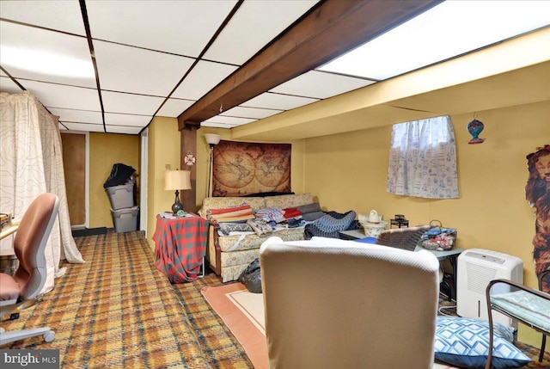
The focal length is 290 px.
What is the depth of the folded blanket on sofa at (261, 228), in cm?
373.6
